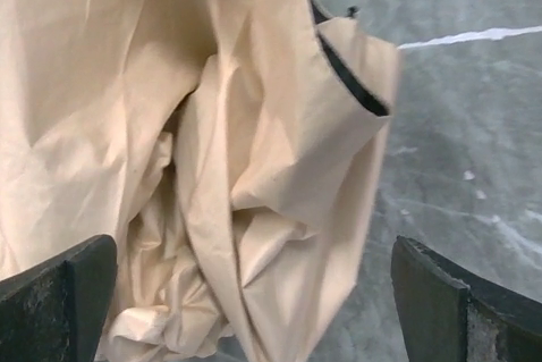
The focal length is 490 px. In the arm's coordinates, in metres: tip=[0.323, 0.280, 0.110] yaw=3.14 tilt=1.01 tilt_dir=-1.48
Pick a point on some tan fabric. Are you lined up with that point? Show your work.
Tan fabric: at (177, 134)
Spot straight below the gripper: (259, 250)
Offset right in the image ≈ -0.030 m
Offset up in the image ≈ 0.041 m
Image right, in the arm's axes = (cos(yaw), sin(yaw)) = (cos(3.14), sin(3.14)) = (-1.000, 0.002)
Image up, in the arm's axes = (-sin(yaw), cos(yaw)) = (-0.002, -1.000)
Move = offset right × image right + offset up × image up = -0.030 × (-1.000, 0.002) + 0.041 × (-0.002, -1.000) = (0.030, -0.041) m
Target = tip + move = (0.323, 0.280) + (0.030, -0.041) = (0.353, 0.239) m
Distance to move = √(0.030² + (-0.041)²) = 0.051 m
Lined up (within 0.02 m)? 0.051 ≥ 0.02, so no
